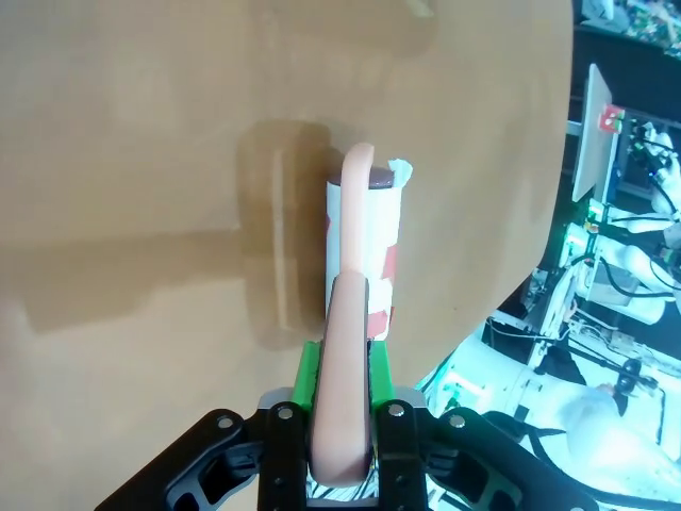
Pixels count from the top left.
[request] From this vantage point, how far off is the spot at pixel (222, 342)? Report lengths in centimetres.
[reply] ~19.8cm
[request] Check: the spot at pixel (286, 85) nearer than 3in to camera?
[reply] No
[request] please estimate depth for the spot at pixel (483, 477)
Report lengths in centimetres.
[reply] ~9.2cm
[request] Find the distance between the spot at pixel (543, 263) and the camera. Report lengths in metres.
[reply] ~1.634m
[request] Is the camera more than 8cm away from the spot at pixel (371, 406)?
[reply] Yes
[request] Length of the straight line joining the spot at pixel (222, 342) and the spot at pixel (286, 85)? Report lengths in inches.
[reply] ~5.4in
